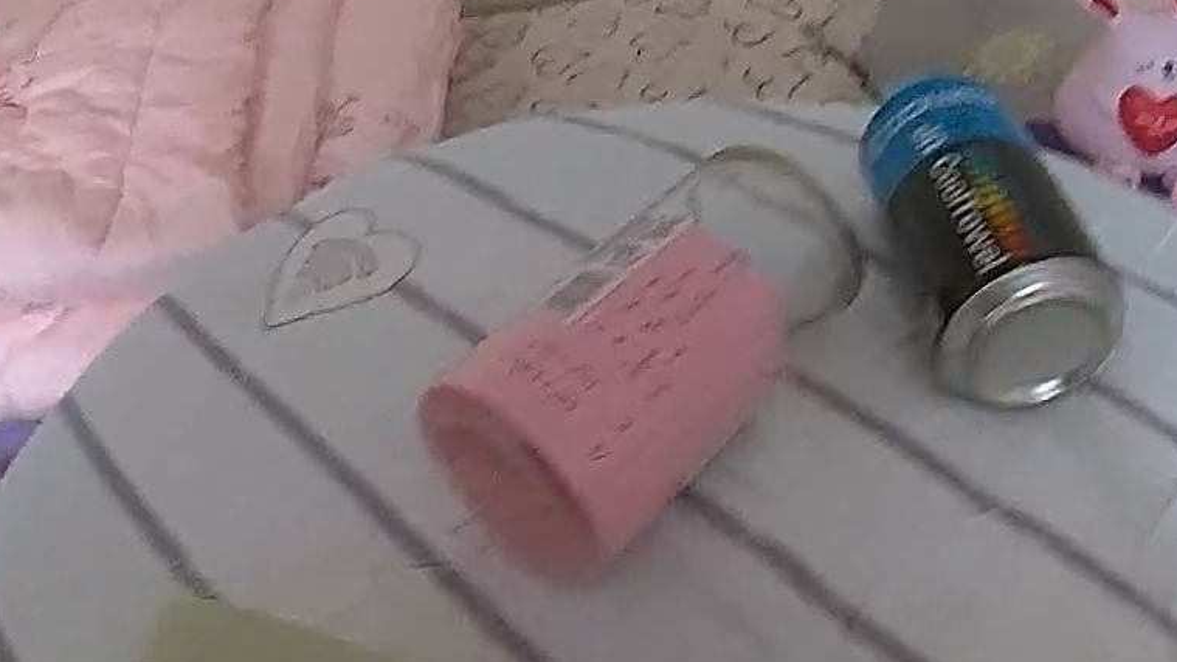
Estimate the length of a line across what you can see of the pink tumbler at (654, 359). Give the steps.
Actual size ≈ 6.2 cm
Edges: (577, 272), (726, 440)
Size in the image = sqrt((726 - 577)^2 + (440 - 272)^2) = 225 px
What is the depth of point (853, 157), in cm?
39.7
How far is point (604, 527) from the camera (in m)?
0.240
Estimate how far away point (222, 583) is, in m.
0.279
